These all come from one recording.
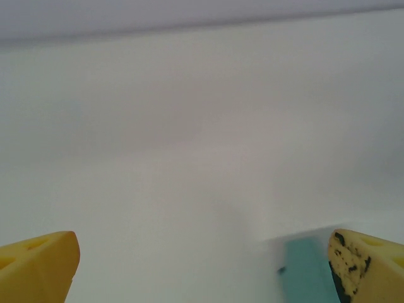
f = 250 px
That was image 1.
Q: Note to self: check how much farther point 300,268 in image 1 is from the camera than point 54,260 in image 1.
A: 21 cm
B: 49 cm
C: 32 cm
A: A
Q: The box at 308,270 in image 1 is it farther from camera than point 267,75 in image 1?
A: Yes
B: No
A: B
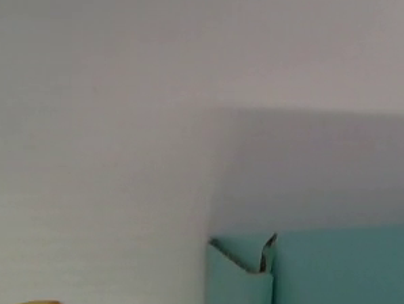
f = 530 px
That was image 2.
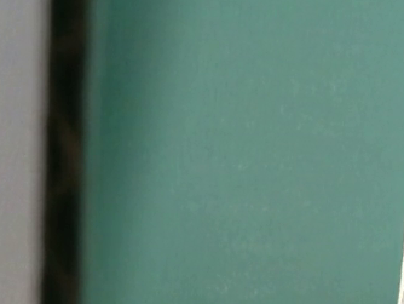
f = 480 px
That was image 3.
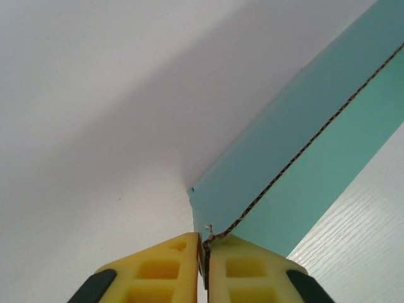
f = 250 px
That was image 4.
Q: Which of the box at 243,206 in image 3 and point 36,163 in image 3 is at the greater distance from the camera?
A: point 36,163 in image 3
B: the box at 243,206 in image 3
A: A
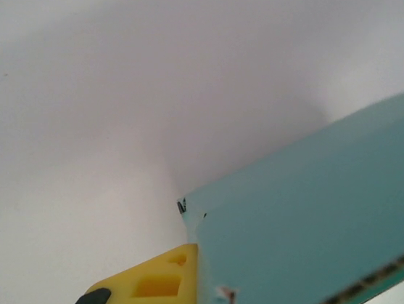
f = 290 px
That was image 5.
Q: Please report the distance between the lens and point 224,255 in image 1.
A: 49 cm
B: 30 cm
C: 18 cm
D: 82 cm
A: B
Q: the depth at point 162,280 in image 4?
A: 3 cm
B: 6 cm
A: B
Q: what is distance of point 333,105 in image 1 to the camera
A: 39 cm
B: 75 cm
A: A
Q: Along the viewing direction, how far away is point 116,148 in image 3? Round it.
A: 5 cm
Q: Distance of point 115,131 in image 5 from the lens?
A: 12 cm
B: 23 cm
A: B
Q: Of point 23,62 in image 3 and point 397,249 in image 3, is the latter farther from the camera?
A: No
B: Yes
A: A
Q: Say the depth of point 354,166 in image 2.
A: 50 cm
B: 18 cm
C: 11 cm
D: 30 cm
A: B
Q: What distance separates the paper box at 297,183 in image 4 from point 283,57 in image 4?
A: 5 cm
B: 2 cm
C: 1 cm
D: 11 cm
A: D
